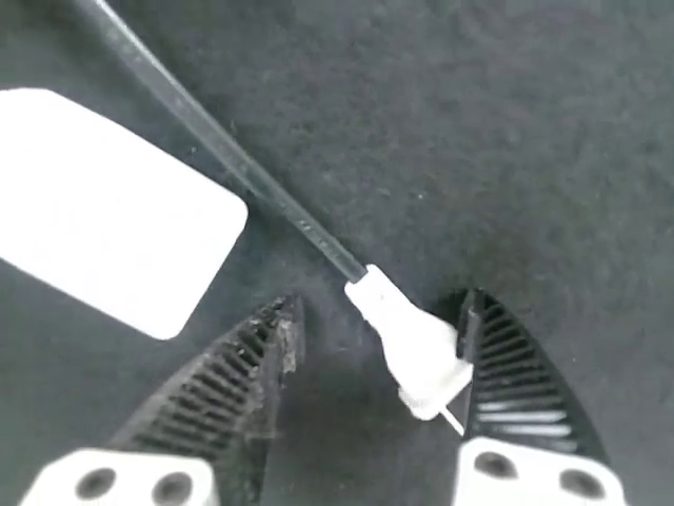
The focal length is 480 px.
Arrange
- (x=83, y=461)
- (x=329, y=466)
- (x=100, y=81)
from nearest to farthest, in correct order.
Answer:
(x=83, y=461) → (x=100, y=81) → (x=329, y=466)

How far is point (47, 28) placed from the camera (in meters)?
0.092

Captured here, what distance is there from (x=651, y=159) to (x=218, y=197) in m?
0.105

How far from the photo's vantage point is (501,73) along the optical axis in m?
0.106

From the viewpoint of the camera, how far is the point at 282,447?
13.7 centimetres

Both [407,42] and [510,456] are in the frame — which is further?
[407,42]

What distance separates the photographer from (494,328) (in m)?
0.106

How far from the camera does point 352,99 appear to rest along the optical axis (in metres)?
0.104

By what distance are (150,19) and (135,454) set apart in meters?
0.079

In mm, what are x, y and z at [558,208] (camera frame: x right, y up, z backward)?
(57, 10, -120)

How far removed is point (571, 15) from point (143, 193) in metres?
0.100

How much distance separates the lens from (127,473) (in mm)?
74

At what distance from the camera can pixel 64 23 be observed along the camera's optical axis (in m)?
0.092

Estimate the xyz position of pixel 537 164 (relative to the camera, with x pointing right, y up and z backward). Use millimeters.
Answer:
(49, 19, -115)

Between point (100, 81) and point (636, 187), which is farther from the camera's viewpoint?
point (636, 187)

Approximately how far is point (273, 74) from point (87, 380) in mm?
88

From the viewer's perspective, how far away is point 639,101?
0.112m

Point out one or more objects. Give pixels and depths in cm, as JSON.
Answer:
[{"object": "white outlet block", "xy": [105, 211], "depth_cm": 10.3}, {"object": "loose white two-prong plug", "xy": [413, 348], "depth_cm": 11.5}]
